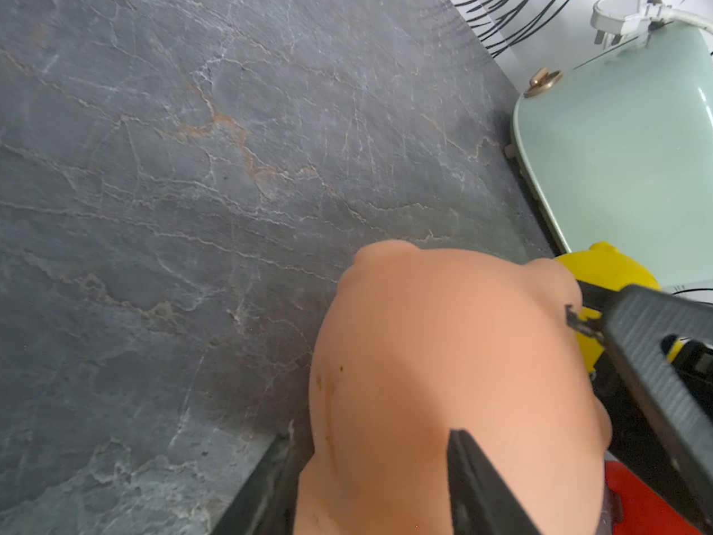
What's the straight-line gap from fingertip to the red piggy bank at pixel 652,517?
around 0.379 meters
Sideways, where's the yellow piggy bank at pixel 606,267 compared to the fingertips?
right: 0.169 meters
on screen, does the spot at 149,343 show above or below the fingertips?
above
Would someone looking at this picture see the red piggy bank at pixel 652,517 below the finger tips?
yes
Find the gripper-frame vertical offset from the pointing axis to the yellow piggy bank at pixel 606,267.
down: 0.057 meters
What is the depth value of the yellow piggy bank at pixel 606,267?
around 0.271 meters
